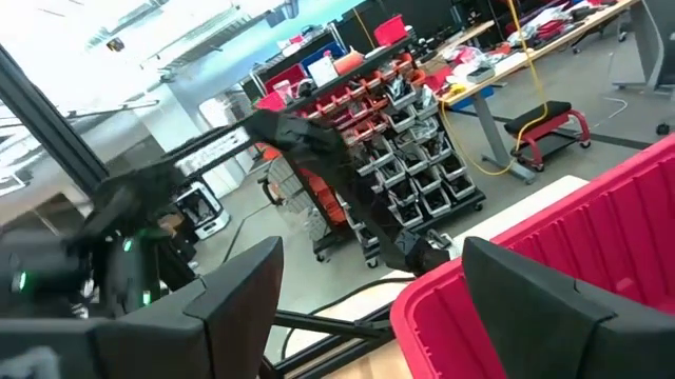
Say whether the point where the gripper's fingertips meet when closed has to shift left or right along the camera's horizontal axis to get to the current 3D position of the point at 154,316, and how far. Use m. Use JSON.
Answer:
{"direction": "left", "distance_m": 0.042}

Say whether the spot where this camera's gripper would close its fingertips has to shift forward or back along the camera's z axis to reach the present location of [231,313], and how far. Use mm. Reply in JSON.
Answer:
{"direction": "back", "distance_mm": 42}

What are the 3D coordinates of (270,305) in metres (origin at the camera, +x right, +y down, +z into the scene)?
(-0.018, 0.031, 0.092)

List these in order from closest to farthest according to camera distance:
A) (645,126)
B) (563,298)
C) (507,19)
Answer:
(563,298)
(645,126)
(507,19)

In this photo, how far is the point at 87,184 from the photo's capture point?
482mm

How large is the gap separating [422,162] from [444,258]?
166.6cm

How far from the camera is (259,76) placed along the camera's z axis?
4.158 m

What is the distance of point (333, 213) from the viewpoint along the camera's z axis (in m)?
2.751

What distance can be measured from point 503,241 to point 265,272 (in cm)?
36.9

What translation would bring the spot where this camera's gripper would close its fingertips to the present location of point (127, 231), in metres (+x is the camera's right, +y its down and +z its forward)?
(-0.240, 0.025, 0.257)

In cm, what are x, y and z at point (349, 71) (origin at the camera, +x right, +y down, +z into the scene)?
(6.3, -70.8, 199.8)

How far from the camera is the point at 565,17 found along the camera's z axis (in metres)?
2.130

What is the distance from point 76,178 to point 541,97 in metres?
3.746

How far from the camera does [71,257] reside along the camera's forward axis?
0.342 m

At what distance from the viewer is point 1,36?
3154 mm

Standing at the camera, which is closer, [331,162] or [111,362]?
[111,362]

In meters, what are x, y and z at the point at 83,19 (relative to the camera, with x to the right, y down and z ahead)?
(-2.497, -1.685, 3.296)

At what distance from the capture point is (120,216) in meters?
0.353

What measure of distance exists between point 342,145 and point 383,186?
5.686 feet

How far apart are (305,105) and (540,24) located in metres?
1.584

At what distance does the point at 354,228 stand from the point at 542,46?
1.604 metres

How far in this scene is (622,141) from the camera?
82.13 inches

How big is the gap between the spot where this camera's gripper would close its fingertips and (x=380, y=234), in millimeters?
453

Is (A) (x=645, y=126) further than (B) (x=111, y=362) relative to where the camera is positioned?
Yes

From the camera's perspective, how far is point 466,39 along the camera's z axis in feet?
12.748

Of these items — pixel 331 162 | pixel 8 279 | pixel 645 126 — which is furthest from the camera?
pixel 645 126

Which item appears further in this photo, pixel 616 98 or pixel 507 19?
pixel 507 19
